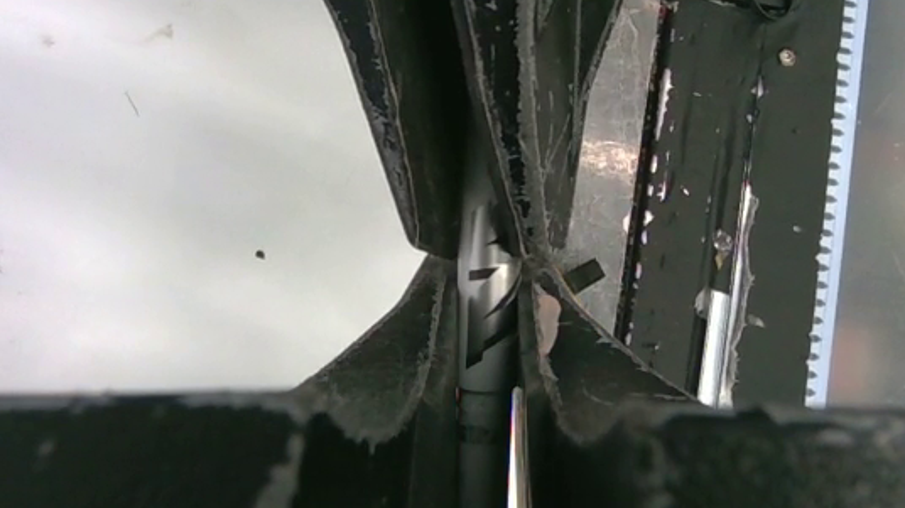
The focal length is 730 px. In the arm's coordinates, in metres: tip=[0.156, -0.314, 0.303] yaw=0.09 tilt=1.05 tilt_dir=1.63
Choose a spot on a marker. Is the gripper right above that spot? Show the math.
Marker: at (483, 267)
Where the gripper would land: (488, 257)
Gap right in the picture ≈ -0.001 m
Gap up in the picture ≈ -0.003 m
Picture right, in the arm's axes = (cos(yaw), sin(yaw)) = (cos(0.09), sin(0.09)) = (0.996, 0.090)
Picture up, in the arm's axes = (-sin(yaw), cos(yaw)) = (-0.090, 0.996)
Move = gap right · picture right + gap up · picture up = -0.001 · (0.996, 0.090) + (-0.003) · (-0.090, 0.996) = (-0.001, -0.003) m
Goal = tip + move = (0.156, -0.314) + (-0.001, -0.003) = (0.155, -0.317) m
Distance to move = √((-0.001)² + (-0.003)²) = 0.003 m
Lined up (within 0.02 m)? 0.003 < 0.02, so yes
